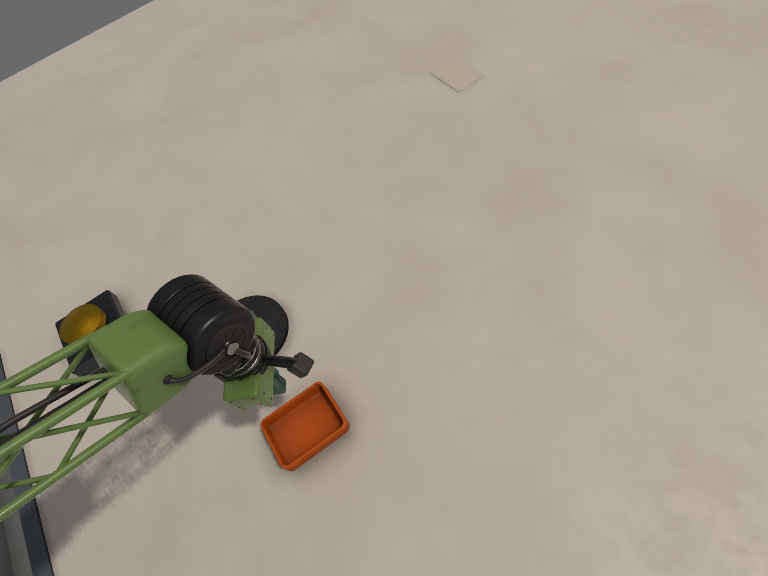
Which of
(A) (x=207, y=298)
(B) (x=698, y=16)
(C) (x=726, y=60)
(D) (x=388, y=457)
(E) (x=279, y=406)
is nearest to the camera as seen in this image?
(A) (x=207, y=298)

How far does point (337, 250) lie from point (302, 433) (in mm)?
392

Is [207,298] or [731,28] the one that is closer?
[207,298]

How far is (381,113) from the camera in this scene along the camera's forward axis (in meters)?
1.213

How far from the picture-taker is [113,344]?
445 mm

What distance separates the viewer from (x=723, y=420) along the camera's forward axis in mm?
727

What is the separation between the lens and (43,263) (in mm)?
1153

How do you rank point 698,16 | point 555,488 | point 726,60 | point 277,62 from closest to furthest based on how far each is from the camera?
point 555,488 → point 726,60 → point 698,16 → point 277,62

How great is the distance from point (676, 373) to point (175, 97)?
146.6 cm

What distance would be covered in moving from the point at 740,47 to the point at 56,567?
5.836ft

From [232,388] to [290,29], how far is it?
130.6 centimetres

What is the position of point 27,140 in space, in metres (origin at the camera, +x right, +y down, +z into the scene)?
(-1.090, -0.451, 1.427)

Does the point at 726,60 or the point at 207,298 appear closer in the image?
the point at 207,298

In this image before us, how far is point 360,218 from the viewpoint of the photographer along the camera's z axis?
41.40 inches

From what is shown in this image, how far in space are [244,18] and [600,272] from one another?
4.632ft

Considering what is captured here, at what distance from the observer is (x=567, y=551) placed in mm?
678

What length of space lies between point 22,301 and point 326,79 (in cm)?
95.6

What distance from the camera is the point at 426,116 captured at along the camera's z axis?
117.9 cm

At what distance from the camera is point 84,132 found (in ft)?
4.584

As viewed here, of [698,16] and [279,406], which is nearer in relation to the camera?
[279,406]

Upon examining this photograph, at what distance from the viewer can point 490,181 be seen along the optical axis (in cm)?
104.0

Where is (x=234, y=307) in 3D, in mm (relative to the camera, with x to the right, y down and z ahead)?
(-158, 21, 495)

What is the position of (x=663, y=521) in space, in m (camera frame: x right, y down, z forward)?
(0.405, 0.338, 0.676)
